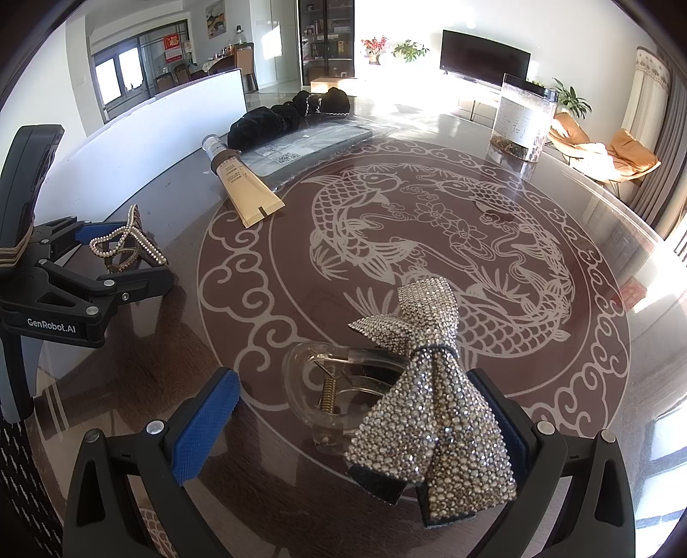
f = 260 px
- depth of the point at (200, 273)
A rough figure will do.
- 0.16 metres
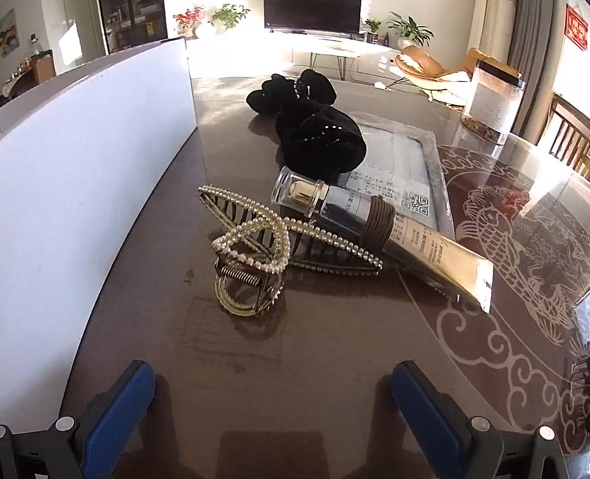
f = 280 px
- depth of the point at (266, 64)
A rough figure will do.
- 2.36 metres
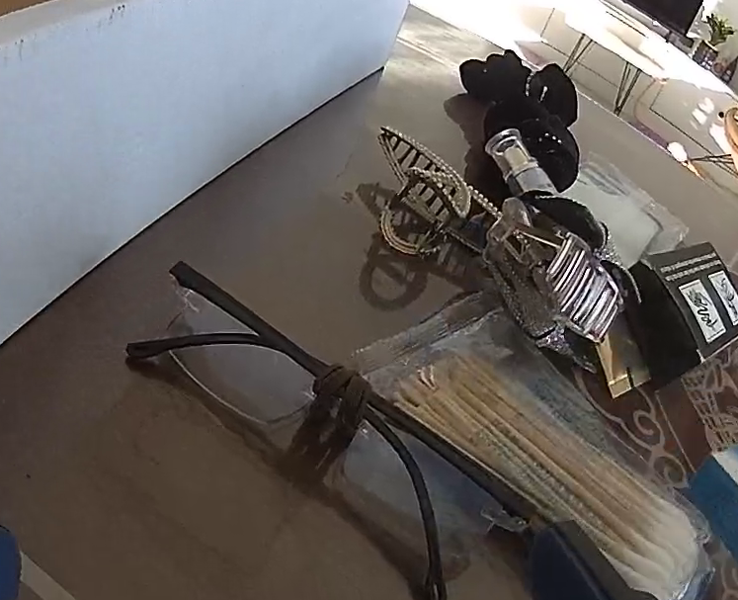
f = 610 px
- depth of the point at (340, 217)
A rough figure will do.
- 0.28 metres
